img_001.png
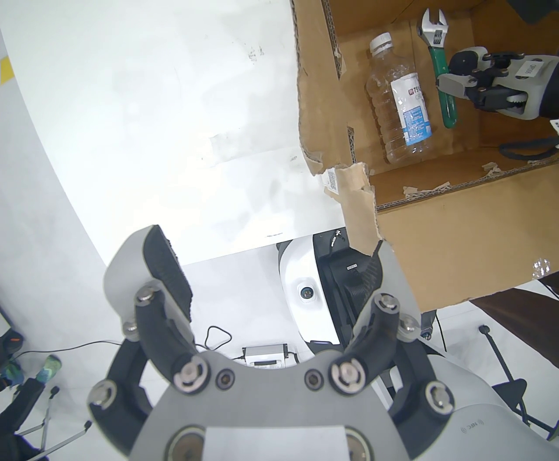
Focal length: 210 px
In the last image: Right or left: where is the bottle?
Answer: right
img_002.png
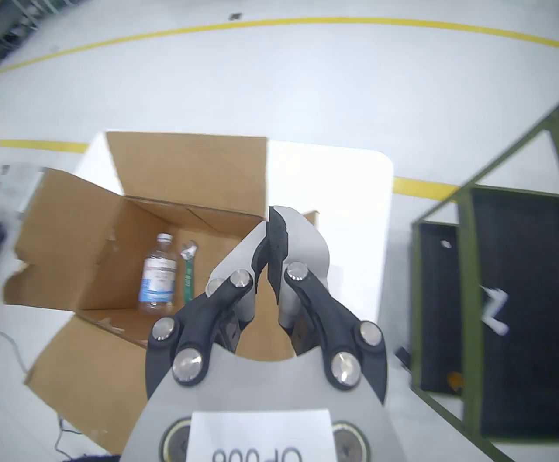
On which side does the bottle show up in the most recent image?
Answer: left
